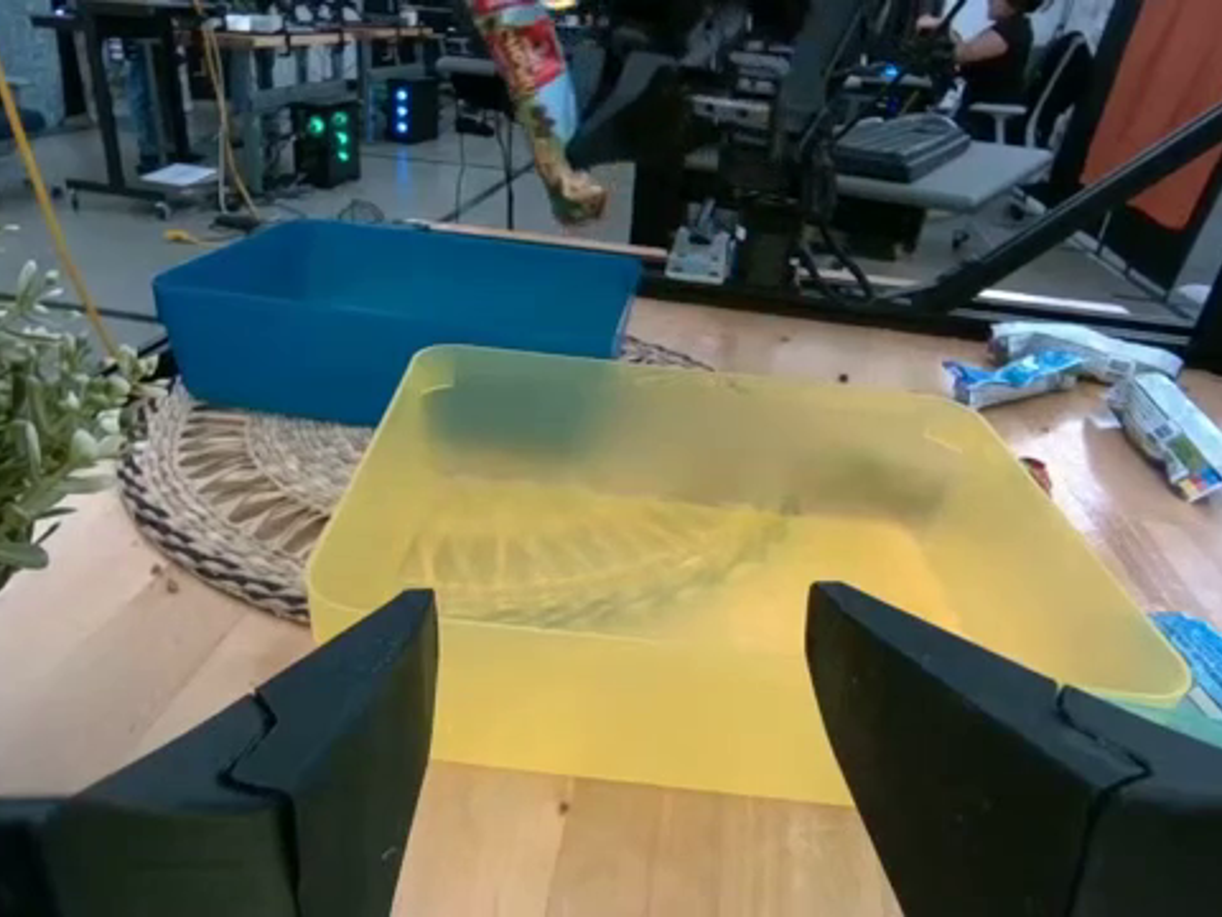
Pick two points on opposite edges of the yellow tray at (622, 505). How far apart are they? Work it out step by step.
True span ≈ 25.6 cm
Edges: (322, 542), (1153, 626)
Span in the image = √((1153 - 322)² + (626 - 542)²) = 835 px
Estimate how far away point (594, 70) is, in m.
0.47
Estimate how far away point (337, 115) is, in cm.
481.3
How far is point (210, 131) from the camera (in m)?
4.61
